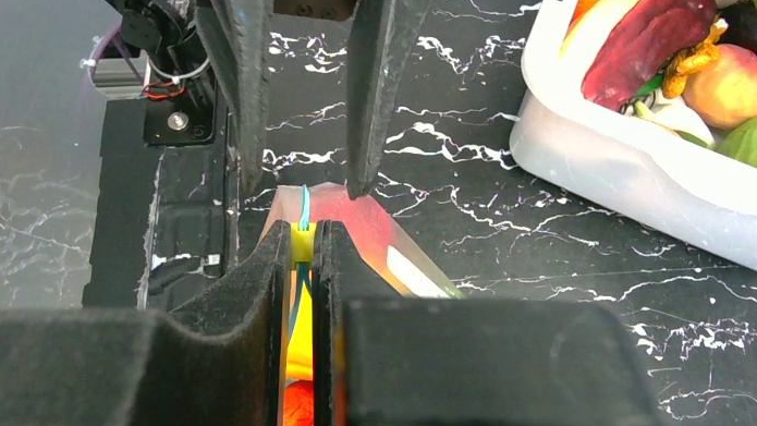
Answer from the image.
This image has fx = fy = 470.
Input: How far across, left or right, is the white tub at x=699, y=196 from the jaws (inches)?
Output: 10.4 inches to the right
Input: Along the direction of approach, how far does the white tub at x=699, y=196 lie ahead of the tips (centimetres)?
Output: Approximately 10.8 centimetres
